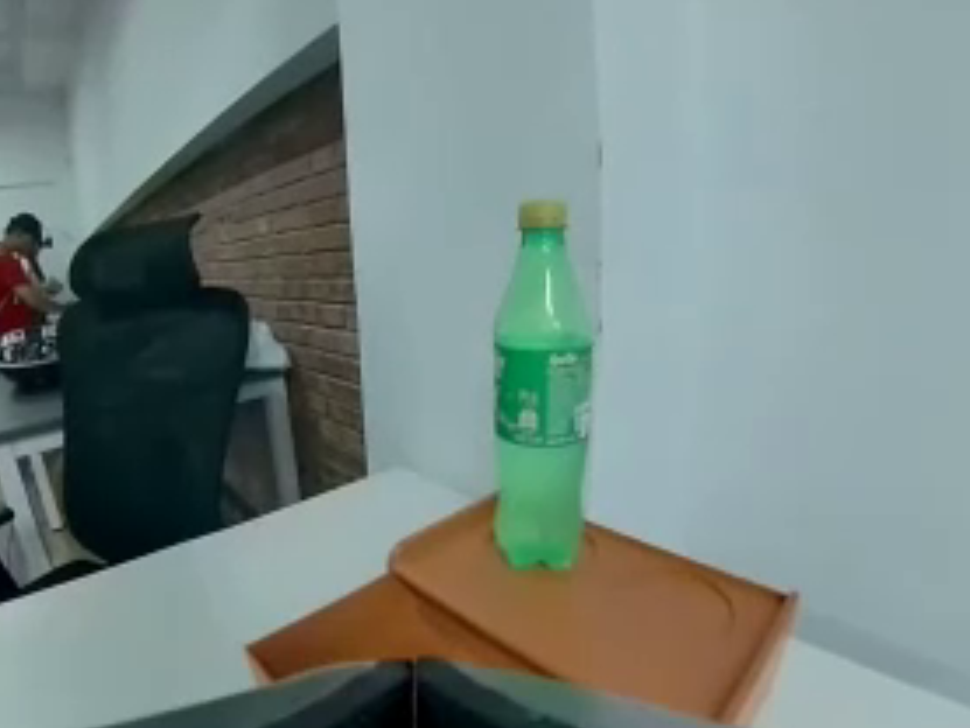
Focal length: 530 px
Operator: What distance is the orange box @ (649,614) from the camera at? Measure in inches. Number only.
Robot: 11.6
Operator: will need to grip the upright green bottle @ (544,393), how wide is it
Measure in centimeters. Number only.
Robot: 5.6
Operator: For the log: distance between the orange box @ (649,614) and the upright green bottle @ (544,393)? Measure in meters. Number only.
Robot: 0.151
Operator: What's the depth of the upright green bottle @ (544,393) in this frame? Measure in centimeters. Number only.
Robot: 30.3
